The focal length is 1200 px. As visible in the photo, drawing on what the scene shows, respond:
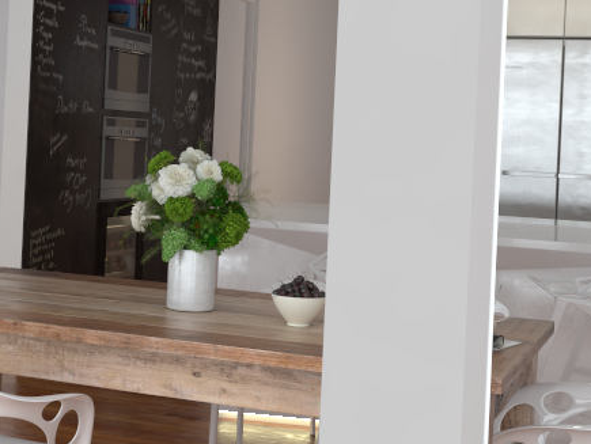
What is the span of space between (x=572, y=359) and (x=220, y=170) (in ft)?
6.73

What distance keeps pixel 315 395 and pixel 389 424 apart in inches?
80.4

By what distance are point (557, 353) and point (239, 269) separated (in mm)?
1313

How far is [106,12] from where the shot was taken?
6.53 meters

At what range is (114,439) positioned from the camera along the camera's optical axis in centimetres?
478

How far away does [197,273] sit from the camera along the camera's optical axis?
3.26 m

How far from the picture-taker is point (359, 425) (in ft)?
2.48

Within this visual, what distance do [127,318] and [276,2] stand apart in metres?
6.46

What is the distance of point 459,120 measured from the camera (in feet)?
2.39

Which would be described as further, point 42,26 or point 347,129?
point 42,26

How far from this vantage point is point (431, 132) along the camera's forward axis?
73 centimetres

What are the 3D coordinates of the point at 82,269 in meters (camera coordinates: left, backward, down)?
(1.15, -6.48, 0.26)

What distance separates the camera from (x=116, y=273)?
6.87 m

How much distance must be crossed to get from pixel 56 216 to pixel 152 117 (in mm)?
1264

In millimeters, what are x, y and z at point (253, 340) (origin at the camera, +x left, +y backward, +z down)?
(101, -2880, 278)

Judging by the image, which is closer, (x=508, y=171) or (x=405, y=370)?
(x=405, y=370)

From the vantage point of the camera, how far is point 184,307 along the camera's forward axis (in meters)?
3.26

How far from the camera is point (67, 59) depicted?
6146mm

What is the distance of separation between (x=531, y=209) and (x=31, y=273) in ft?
11.3

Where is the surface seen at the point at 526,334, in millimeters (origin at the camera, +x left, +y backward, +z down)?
(-594, -3226, 289)

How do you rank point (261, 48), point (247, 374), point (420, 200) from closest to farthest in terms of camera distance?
point (420, 200), point (247, 374), point (261, 48)

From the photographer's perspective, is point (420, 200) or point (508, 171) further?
point (508, 171)

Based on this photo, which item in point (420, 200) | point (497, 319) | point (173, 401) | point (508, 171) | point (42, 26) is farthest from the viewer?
point (508, 171)
